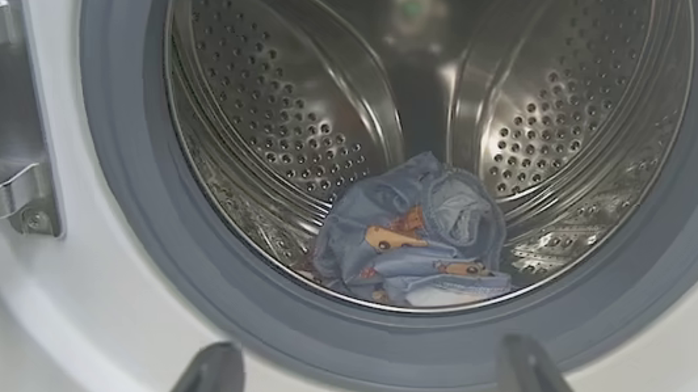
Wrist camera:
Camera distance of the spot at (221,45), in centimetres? The spot at (221,45) sits about 53.1 centimetres away.
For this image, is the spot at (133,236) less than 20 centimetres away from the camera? No.
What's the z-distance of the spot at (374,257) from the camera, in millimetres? 459 millimetres, roughly.
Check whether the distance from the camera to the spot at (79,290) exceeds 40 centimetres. No.
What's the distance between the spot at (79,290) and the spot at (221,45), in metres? That's roughly 0.260 metres.
